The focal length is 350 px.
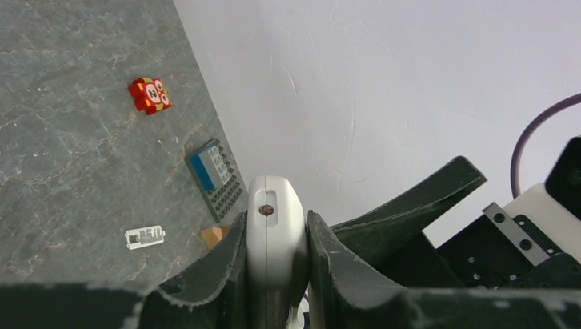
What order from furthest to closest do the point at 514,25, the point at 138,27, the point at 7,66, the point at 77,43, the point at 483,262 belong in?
1. the point at 514,25
2. the point at 138,27
3. the point at 77,43
4. the point at 7,66
5. the point at 483,262

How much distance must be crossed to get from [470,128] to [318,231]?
0.697m

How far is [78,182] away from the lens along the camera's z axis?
37.6 cm

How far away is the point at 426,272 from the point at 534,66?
64.0cm

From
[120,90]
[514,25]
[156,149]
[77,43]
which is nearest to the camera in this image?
[77,43]

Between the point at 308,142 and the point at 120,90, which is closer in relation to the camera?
the point at 120,90

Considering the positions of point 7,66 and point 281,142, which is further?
point 281,142

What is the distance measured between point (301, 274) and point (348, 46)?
2.255 feet

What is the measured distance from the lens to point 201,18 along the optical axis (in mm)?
780

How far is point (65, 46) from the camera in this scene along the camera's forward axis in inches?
16.46

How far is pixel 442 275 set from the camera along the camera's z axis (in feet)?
0.660

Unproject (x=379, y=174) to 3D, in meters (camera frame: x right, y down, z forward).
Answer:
(0.196, 0.022, 0.765)

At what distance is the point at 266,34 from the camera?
2.484 feet

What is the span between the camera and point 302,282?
11.1 cm

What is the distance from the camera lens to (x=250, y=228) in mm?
110

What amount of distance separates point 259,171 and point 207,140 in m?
0.184

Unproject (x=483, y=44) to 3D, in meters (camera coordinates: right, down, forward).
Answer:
(0.371, -0.231, 0.670)

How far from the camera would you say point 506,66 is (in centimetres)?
66.9

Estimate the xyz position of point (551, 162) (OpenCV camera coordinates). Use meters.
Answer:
(0.518, -0.004, 0.684)

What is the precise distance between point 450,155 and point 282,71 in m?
0.399

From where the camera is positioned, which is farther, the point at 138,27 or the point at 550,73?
the point at 550,73

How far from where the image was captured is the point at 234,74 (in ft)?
2.591

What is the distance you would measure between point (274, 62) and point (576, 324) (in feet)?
2.540
